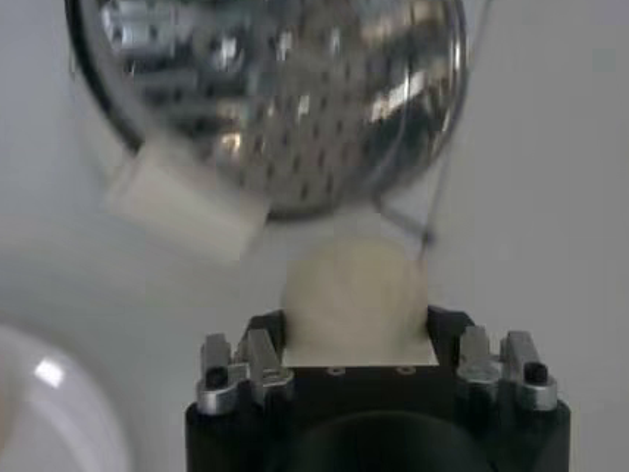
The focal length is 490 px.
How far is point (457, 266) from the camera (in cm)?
58.4
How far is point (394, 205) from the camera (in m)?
0.61
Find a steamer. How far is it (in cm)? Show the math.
Pixel: (269, 65)
Endpoints: (84, 76), (466, 76)
Size in the image = 466 − 84 = 382 px
True size ≈ 28.9 cm
Distance from the camera = focal length × true size ÷ size in the image = 490 × 28.9 ÷ 382 = 37.1 cm
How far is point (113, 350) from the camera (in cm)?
42.7
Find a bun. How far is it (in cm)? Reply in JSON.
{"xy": [353, 296], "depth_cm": 22.7}
